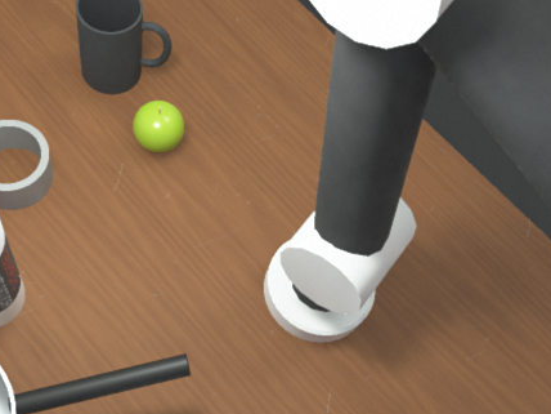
Can you measure the spot at pixel (313,53) to the spot at pixel (349,50)? [cm] Straight line: 53.6cm.
If I drew a straight line from the spot at pixel (533,30) to the spot at pixel (366,75), how long would it be? [cm] It comes to 10.9cm.
What's the range from the camera to the spot at pixel (437,106)? [cm] It's about 219.7cm away.
